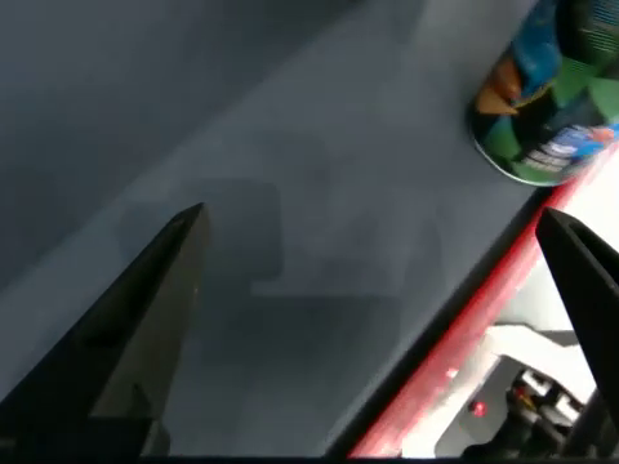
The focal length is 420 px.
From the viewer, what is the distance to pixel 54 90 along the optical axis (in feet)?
0.67

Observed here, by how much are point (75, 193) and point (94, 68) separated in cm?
6.4

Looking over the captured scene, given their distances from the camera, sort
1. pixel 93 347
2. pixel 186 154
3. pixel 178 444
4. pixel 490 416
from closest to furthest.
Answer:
pixel 93 347, pixel 178 444, pixel 186 154, pixel 490 416

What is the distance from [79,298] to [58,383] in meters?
0.11

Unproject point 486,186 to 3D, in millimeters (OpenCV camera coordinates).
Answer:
(83, -21, 192)

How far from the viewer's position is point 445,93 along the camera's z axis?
0.20m

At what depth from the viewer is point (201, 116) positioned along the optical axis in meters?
0.20

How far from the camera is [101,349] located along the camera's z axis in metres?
0.08

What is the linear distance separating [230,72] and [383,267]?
11.9 centimetres

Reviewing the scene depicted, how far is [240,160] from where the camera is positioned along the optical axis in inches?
7.60

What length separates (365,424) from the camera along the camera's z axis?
16.0cm

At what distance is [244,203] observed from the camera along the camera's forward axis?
186 millimetres

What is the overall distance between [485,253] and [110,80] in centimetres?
19.0

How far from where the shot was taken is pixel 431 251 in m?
0.18

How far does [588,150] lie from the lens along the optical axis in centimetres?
16.3

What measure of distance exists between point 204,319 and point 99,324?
8.8 centimetres

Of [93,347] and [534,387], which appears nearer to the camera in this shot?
[93,347]

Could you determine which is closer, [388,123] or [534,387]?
[388,123]

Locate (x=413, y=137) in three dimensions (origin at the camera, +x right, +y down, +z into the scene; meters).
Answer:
(0.050, -0.045, 0.198)

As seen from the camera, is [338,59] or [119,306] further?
[338,59]

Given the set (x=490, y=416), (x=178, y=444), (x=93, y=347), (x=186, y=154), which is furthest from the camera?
(x=490, y=416)

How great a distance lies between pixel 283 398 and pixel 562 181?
0.16m

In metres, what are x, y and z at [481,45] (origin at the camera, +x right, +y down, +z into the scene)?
(0.090, -0.097, 0.214)
